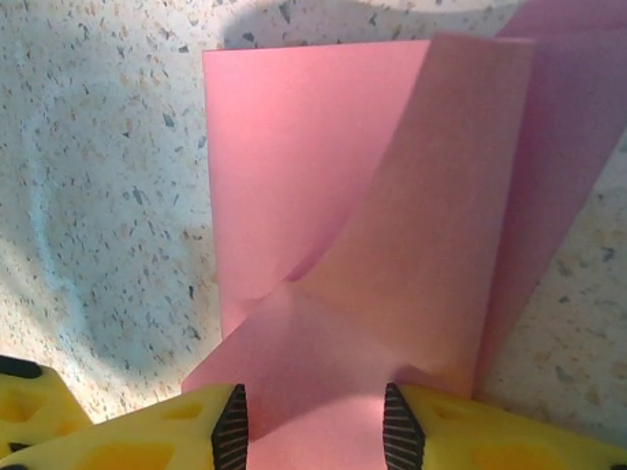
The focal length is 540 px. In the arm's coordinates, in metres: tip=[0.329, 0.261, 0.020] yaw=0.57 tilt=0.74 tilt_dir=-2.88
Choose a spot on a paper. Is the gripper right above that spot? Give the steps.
Paper: at (392, 220)
Going straight down, the gripper lands at: (344, 390)
Error right in the image ≈ 0.009 m
Error up in the image ≈ 0.035 m
Image right, in the arm's axes = (cos(yaw), sin(yaw)) = (cos(0.57), sin(0.57)) = (0.842, 0.540)
Image up, in the arm's axes = (-sin(yaw), cos(yaw)) = (-0.540, 0.842)
Move = error right × image right + error up × image up = 0.009 × (0.842, 0.540) + 0.035 × (-0.540, 0.842) = (-0.011, 0.034) m
Goal = tip + move = (0.329, 0.261) + (-0.011, 0.034) = (0.318, 0.295) m
Length of the move = √((-0.011)² + 0.034²) = 0.036 m
Lined up (within 0.02 m)? 0.036 ≥ 0.02, so no
